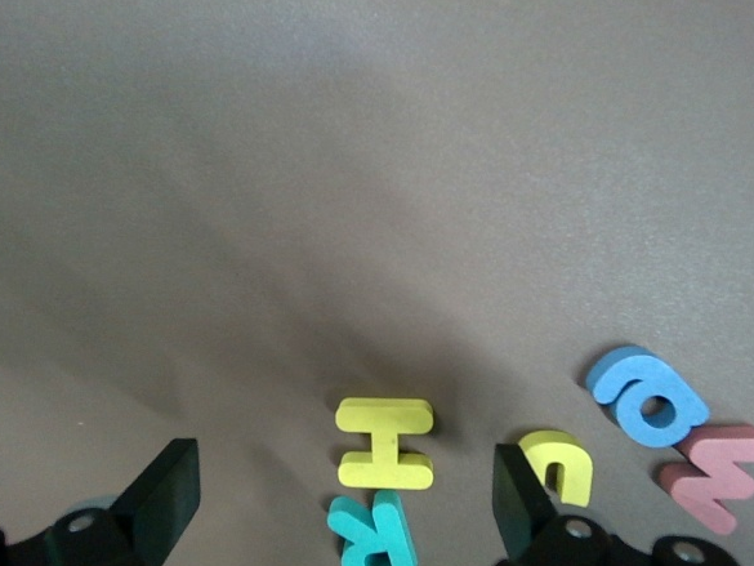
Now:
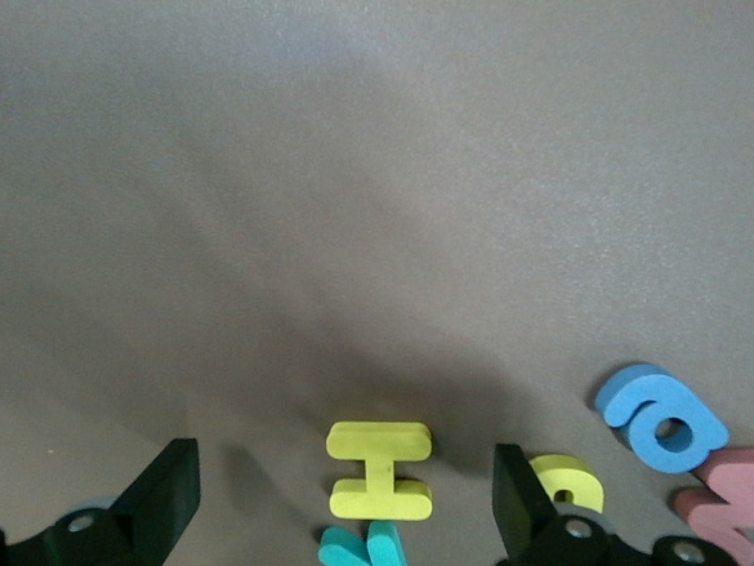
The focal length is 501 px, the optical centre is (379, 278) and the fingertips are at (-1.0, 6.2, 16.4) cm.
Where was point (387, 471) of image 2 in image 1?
[392, 443]
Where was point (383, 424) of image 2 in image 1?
[388, 400]
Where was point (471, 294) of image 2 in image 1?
[470, 280]
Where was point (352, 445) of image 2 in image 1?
[359, 419]
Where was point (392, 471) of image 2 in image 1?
[396, 443]
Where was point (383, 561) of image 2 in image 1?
[387, 528]
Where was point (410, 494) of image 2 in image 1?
[413, 465]
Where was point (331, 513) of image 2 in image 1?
[340, 482]
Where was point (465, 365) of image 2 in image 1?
[465, 346]
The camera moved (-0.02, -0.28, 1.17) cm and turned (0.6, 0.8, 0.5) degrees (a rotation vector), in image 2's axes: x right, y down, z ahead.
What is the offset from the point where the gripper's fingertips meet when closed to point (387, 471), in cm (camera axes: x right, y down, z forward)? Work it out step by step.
Match in image 1: (392, 443)
Lens distortion: small
Without the rotation = (392, 443) rotated by (-0.6, -0.8, -0.5) degrees = (387, 449)
Parallax in y = 449 - 471 = -22 px
Pixels from centre = 449 - 278 = 171 px
Depth = (focal length * move down - pixels from centre * move ahead) / parallax = (501 * (-0.28) - 171 * 1.17) / (-22) = (-140.28 - 200.07) / (-22) = -340.35 / (-22) = 15.5 cm
Right of the camera = (x - centre x) * depth / focal length = (387 - 379) * 15.5 / 501 = 0.2 cm
Down from the camera = (y - centre y) * depth / focal length = (471 - 278) * 15.5 / 501 = 6.0 cm
Offset = (right, down, depth) - fingertips = (0.2, 6.0, 15.5) - (-1.0, 6.2, 16.4) = (1.2, -0.2, -0.9) cm
Between the fingers? yes
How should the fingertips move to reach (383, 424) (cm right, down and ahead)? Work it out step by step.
Match in image 1: (388, 400)
Lens distortion: small
Without the rotation = (388, 400) rotated by (-0.6, -0.8, -0.5) degrees = (382, 405)
Parallax in y = 405 - 424 = -19 px
Pixels from centre = 405 - 278 = 127 px
Depth = (focal length * move down - pixels from centre * move ahead) / parallax = (501 * (-0.28) - 127 * 1.17) / (-19) = (-140.28 - 148.59) / (-19) = -288.87 / (-19) = 15.2 cm
Right of the camera = (x - centre x) * depth / focal length = (383 - 379) * 15.2 / 501 = 0.1 cm
Down from the camera = (y - centre y) * depth / focal length = (424 - 278) * 15.2 / 501 = 4.4 cm
Offset = (right, down, depth) - fingertips = (0.1, 4.4, 15.2) - (-1.0, 6.2, 16.4) = (1.1, -1.8, -1.2) cm
Between the fingers? no
